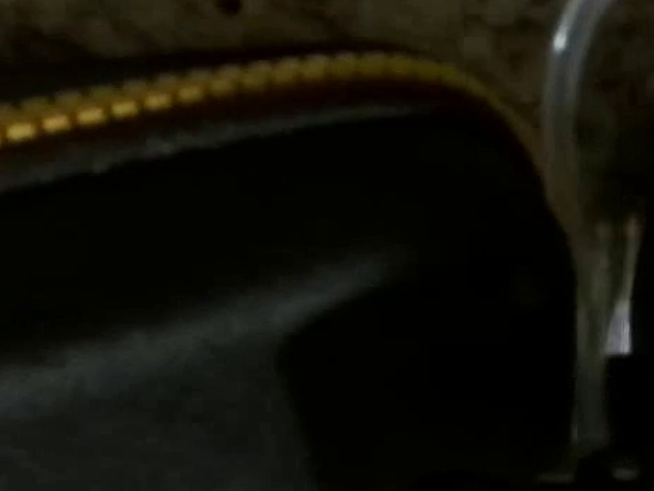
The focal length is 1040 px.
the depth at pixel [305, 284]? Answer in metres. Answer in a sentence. Seen from the camera, pixel [305, 284] lies at a depth of 0.111 m.
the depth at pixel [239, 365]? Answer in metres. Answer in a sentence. Seen from the camera, pixel [239, 365] lies at a depth of 0.113 m.
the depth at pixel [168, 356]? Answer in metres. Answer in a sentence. Seen from the camera, pixel [168, 356] lies at a depth of 0.111 m.
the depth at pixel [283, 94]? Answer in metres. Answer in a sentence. Seen from the camera, pixel [283, 94] lies at a depth of 0.124 m.
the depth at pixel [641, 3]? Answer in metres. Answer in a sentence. Seen from the camera, pixel [641, 3] lies at a depth of 0.164 m.
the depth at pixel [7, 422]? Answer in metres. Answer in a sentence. Seen from the camera, pixel [7, 422] lies at a depth of 0.111 m.
